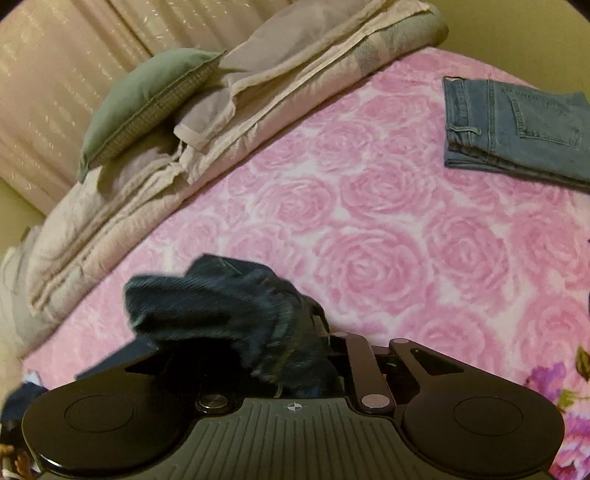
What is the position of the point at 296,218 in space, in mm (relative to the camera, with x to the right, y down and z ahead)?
(2, -56, 405)

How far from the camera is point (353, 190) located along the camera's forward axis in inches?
15.14

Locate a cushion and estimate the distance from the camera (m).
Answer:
[148, 100], 0.441 m

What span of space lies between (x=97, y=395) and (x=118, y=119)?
59.9 centimetres

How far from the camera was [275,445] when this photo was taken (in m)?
0.045

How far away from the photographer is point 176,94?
467 mm

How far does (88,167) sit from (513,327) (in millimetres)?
757

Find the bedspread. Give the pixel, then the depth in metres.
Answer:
(369, 240), 0.331 metres

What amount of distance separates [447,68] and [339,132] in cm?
31.0

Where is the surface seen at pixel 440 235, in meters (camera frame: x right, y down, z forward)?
(0.170, -0.025, 0.290)

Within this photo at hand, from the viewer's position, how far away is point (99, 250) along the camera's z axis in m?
0.563

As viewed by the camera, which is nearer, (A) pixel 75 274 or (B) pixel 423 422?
(B) pixel 423 422

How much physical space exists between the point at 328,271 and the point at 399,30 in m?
0.607

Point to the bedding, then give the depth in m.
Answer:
(258,103), 0.495 m

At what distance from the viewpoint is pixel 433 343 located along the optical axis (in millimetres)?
237

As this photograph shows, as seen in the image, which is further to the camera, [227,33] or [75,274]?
[227,33]

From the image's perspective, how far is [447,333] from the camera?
235mm

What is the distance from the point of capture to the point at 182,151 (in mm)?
538

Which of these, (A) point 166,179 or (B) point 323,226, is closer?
(B) point 323,226

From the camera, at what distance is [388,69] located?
0.509 m
